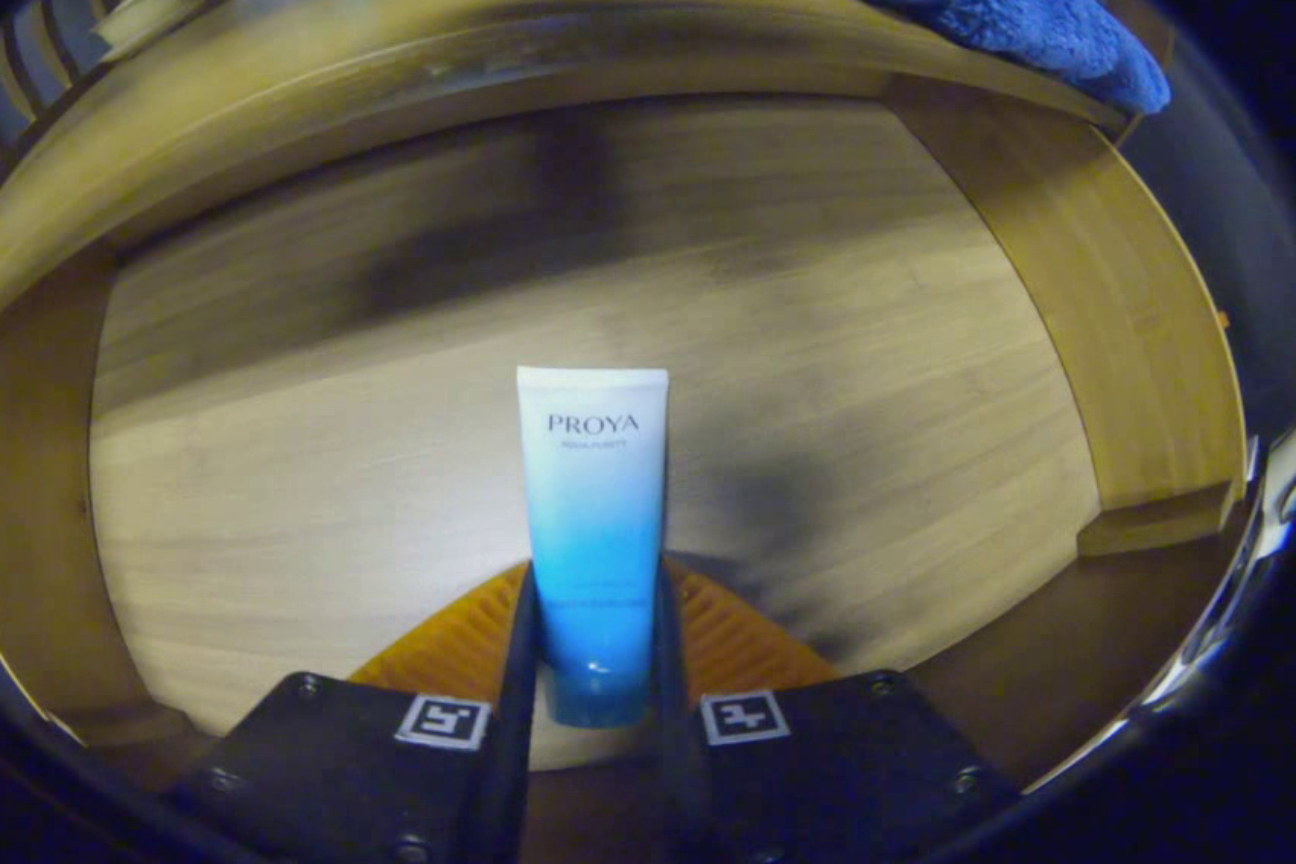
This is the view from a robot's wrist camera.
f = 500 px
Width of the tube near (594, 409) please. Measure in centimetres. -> 3.4 cm
